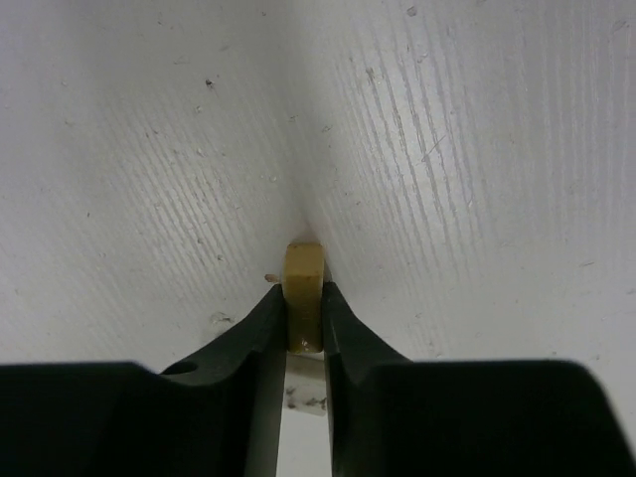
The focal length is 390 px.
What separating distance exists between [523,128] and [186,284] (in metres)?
0.130

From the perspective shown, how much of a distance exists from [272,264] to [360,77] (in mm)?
71

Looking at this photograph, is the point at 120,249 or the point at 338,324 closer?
the point at 338,324

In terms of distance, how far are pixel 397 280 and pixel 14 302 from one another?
149 millimetres

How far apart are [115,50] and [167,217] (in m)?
0.053

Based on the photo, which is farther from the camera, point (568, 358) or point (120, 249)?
point (568, 358)

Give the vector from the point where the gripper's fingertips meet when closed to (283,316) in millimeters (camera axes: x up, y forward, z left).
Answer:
(-4, -27, 6)

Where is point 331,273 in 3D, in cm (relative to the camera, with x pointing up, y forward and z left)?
(-1.2, 14.9, -0.4)

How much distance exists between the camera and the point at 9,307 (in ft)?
0.499

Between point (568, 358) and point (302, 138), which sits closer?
point (302, 138)

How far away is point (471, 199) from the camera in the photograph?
0.137 meters

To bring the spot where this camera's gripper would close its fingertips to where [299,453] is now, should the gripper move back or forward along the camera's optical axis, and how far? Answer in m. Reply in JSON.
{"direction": "forward", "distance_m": 0.047}

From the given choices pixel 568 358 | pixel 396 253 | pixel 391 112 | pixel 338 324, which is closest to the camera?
pixel 338 324

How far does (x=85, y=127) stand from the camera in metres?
0.123

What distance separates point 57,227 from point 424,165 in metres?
0.130

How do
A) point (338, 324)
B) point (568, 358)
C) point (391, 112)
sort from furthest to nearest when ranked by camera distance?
point (568, 358) > point (391, 112) > point (338, 324)

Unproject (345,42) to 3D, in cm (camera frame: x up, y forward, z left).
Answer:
(5.8, 11.4, -0.7)

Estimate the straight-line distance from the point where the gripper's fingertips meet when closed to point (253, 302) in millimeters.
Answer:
22

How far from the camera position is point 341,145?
127 millimetres

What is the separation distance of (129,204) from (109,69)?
0.141 feet

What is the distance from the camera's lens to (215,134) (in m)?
0.125

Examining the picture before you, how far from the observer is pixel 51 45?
11.2cm

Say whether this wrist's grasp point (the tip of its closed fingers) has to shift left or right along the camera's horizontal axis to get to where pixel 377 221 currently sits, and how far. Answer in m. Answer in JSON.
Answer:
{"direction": "right", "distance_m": 0.025}

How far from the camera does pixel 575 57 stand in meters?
0.117

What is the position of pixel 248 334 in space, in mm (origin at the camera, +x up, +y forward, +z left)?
(-22, 94, 17)

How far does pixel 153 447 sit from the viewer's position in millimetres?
38

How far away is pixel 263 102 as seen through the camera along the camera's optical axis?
121 mm
